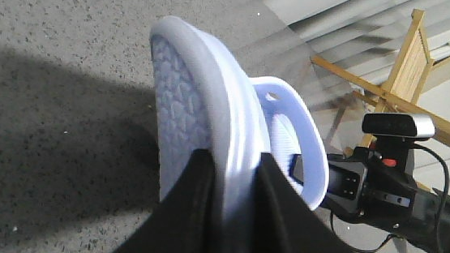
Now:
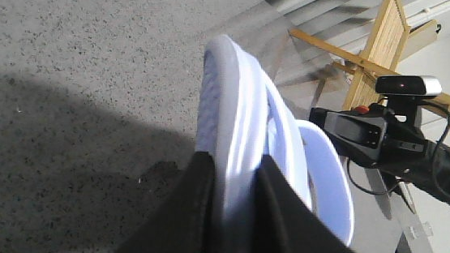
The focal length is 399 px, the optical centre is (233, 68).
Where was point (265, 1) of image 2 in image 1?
[289, 27]
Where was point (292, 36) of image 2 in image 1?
[313, 63]
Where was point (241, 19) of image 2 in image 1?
[265, 45]
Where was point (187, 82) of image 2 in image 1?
hidden
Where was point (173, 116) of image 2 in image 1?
hidden
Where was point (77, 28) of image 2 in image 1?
[118, 50]
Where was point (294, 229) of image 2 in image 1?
on the gripper
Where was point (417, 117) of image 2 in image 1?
moved
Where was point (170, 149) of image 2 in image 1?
hidden
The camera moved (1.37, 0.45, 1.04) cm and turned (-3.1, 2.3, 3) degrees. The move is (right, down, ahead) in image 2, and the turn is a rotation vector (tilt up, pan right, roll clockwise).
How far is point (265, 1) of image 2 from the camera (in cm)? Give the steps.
In image 1: (289, 27)
Lens distortion: small
Without the rotation = (289, 27) rotated by (3.1, -2.3, -3) degrees = (270, 3)
Shift in x = 270 - 265 = 5 px, too small to triangulate
Depth by eye ~ 95.6 cm
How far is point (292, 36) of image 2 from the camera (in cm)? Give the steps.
In image 1: (313, 63)
Lens distortion: small
Without the rotation = (313, 63) rotated by (3.1, -2.3, -3) degrees = (296, 38)
Shift in x = 296 - 292 = 4 px, too small to triangulate
Depth by eye ~ 106.7 cm
